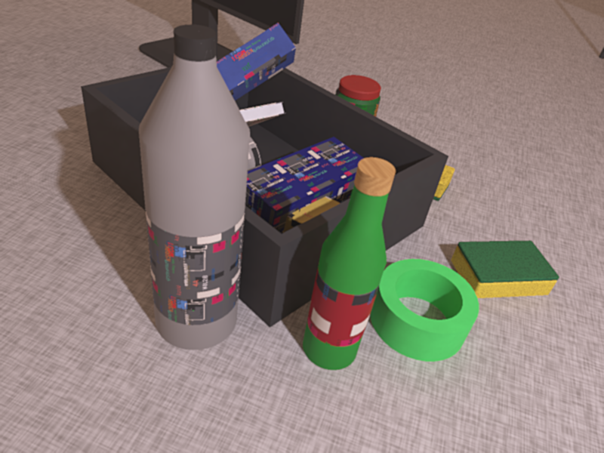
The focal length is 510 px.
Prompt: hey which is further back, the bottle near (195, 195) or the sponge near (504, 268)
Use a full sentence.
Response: As for the bottle near (195, 195) and the sponge near (504, 268), the farther away is the sponge.

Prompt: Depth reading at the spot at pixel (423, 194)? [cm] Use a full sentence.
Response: Relative to the camera, the spot at pixel (423, 194) sits at a depth of 67.0 cm.

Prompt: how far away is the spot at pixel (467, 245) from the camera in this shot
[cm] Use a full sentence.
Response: The z-distance from the camera to the spot at pixel (467, 245) is 66.0 cm.

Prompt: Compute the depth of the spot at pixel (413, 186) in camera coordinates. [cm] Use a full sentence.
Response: The spot at pixel (413, 186) has a depth from the camera of 63.1 cm.

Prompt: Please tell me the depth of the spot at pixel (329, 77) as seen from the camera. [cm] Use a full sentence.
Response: From where the picture was taken, the spot at pixel (329, 77) is about 111.5 cm away.

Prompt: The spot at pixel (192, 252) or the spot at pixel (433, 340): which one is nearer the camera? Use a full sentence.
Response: Of the spot at pixel (192, 252) and the spot at pixel (433, 340), the camera is closer to the spot at pixel (192, 252).

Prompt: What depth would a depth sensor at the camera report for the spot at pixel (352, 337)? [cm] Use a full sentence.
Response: The distance from the camera to the spot at pixel (352, 337) is 49.6 cm.

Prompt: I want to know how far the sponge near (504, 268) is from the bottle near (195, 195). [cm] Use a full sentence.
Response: The estimated distance from the bottle near (195, 195) to the sponge near (504, 268) is 42.0 cm.

